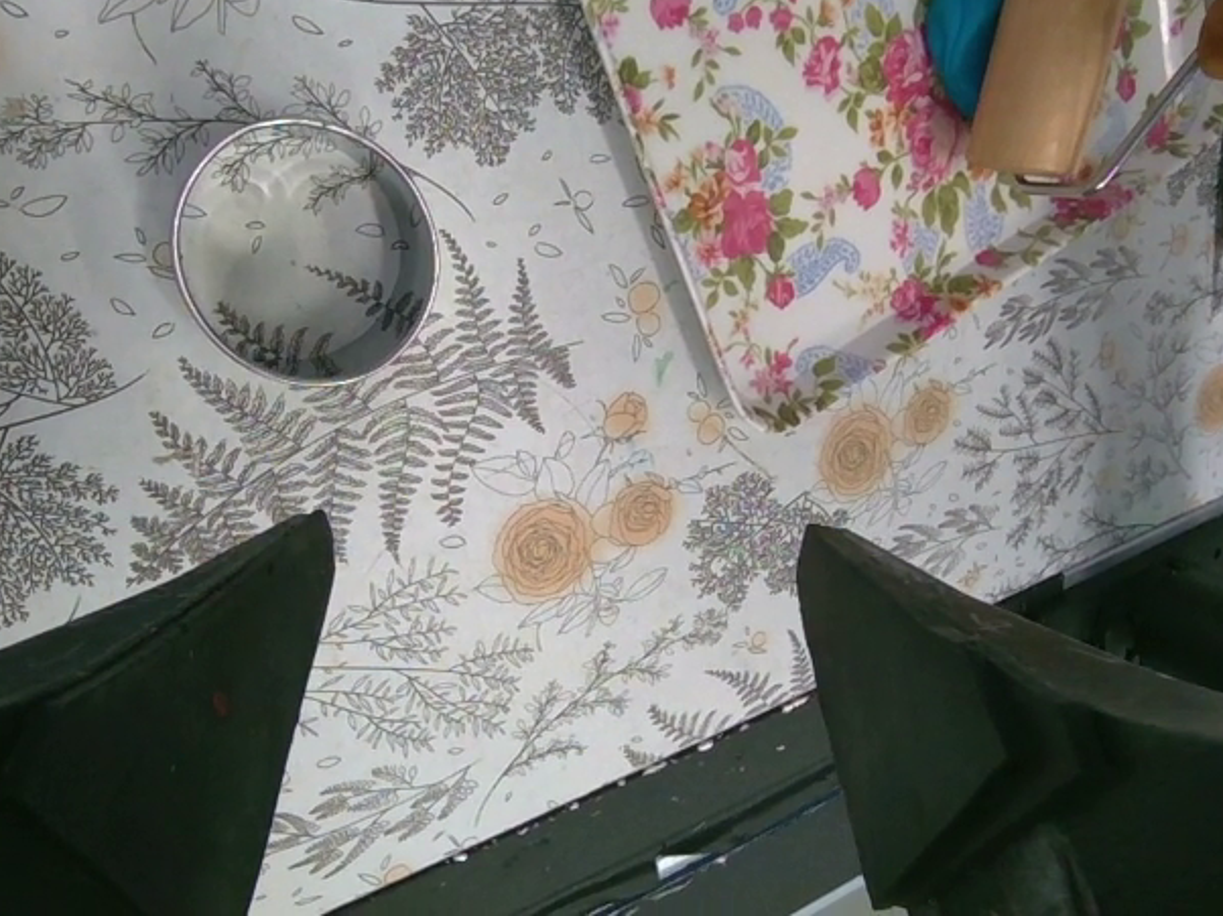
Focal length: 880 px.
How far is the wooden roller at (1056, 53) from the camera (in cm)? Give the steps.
True span ≈ 3.9 cm
Endpoints: (995, 38), (1108, 66)
Span in pixels = √((1108 - 995)² + (66 - 38)²) = 116 px
Distance from the camera = focal length × true span / span in pixels = 880 × 3.9 / 116 = 29.6 cm
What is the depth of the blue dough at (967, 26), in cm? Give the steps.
True span ≈ 2.5 cm
Endpoints: (927, 16), (994, 33)
Span in pixels = √((994 - 927)² + (33 - 16)²) = 69 px
Distance from the camera = focal length × true span / span in pixels = 880 × 2.5 / 69 = 31.9 cm
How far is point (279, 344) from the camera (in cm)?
26.7
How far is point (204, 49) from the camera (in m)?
0.239
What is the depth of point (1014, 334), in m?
0.401
